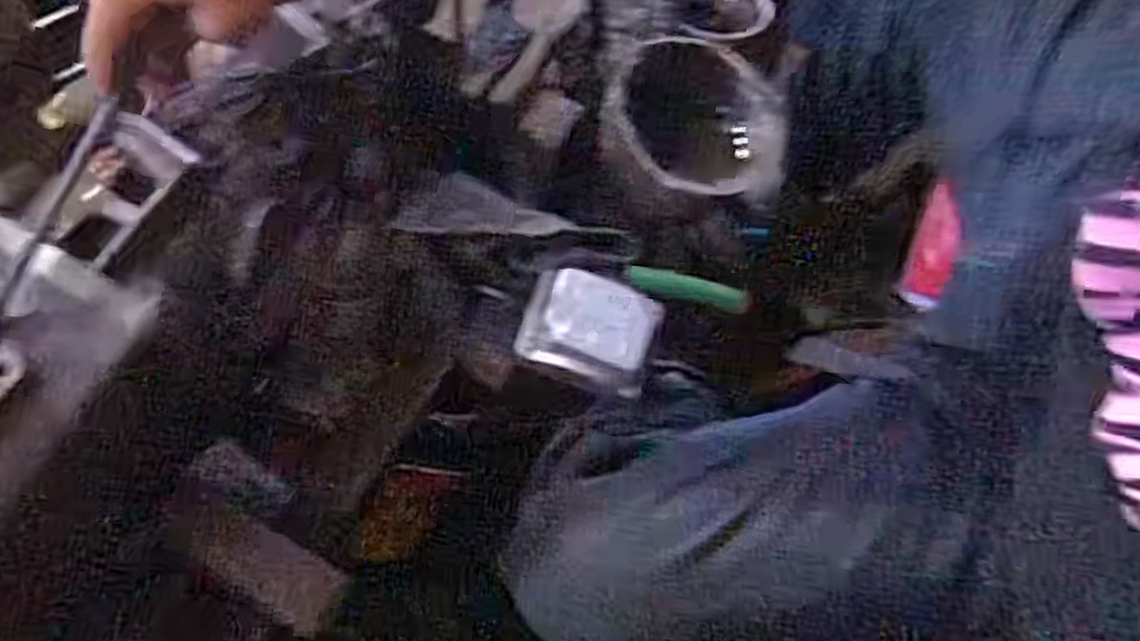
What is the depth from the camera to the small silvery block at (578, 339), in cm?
52.8
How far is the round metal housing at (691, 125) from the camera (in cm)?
57.8
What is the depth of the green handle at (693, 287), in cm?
58.8
